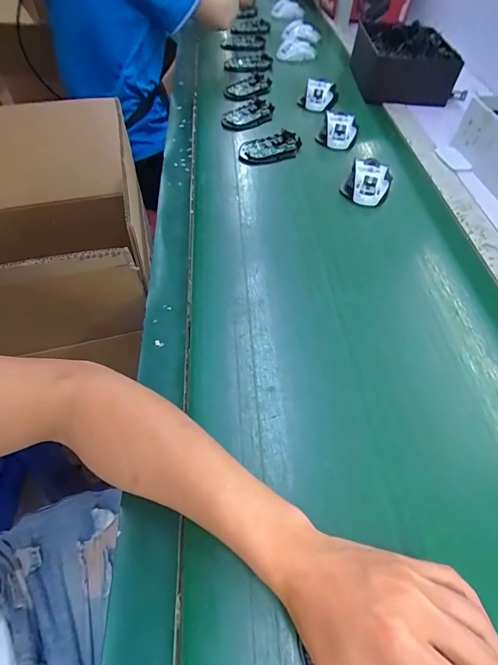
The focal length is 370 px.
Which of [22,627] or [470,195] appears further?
[470,195]

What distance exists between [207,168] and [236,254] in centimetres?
22.1

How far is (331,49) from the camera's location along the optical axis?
3.174 ft

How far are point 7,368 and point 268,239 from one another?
35.9cm

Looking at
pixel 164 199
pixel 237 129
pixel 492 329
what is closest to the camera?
pixel 492 329

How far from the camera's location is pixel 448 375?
0.405 metres

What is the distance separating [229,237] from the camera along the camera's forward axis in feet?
1.708

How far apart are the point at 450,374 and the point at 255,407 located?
222 mm

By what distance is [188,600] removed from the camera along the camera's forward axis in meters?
0.284

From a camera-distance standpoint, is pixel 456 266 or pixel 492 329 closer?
pixel 492 329

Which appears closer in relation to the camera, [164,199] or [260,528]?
[260,528]

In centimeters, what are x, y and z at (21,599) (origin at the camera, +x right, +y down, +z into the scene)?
(-23.8, 28.0, 39.2)

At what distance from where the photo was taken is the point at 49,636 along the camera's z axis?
38.1 centimetres

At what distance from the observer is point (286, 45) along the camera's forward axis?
0.901m

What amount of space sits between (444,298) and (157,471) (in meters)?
0.393

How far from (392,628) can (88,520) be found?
381 millimetres

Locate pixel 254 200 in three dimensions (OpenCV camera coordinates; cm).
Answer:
(0.8, -20.8, 57.6)

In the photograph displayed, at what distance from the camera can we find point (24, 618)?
0.380 m

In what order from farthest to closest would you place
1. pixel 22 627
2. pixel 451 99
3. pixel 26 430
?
1. pixel 451 99
2. pixel 22 627
3. pixel 26 430

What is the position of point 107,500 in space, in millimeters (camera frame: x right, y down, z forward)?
(-186, 222, 491)

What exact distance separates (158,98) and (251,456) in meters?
0.852

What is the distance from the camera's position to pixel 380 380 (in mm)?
417

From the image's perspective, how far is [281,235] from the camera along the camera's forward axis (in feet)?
1.732
